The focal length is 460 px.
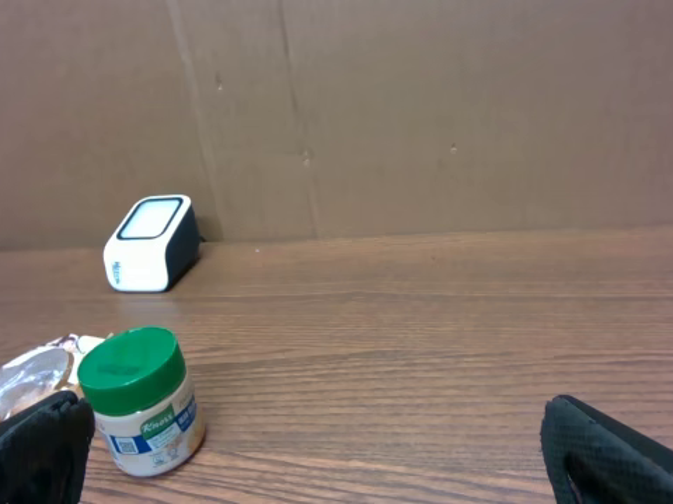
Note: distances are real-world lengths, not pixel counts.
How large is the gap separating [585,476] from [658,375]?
33.2 centimetres

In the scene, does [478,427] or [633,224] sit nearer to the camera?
[478,427]

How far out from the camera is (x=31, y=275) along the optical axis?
2.214 feet

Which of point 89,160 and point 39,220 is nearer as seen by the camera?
point 89,160

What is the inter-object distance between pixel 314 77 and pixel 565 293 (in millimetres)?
383

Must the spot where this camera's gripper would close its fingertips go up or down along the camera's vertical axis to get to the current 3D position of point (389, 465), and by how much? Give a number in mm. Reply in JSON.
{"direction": "down", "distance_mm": 106}

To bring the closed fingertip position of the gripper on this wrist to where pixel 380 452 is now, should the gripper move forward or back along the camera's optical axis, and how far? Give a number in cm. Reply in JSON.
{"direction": "forward", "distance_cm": 21.5}

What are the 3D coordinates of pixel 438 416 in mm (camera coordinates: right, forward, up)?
(74, 334, -120)

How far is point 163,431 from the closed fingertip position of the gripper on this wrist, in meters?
0.25

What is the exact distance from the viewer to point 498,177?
22.91 inches

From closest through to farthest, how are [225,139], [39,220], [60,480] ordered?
[60,480]
[225,139]
[39,220]

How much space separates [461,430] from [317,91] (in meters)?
0.43

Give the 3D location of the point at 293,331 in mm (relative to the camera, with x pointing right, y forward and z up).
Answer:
(-43, 457, -80)

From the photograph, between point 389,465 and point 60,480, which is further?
point 389,465

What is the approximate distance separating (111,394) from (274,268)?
32.7 centimetres

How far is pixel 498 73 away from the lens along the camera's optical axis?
0.53 m

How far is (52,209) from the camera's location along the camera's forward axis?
2.460 feet

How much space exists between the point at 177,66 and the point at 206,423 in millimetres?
468

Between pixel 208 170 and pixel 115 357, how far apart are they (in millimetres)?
404

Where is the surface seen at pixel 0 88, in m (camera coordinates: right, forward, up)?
(-0.509, 0.669, 0.248)

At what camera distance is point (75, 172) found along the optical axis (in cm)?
70.8

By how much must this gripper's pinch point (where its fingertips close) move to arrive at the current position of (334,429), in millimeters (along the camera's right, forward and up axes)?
(1, 239, -96)

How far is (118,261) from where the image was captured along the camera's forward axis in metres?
0.56

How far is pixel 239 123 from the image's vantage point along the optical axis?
61.8 centimetres

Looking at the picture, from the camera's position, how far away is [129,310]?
536 millimetres

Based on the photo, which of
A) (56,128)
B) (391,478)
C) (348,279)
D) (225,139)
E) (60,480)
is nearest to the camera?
(60,480)

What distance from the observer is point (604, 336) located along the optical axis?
39.3 centimetres
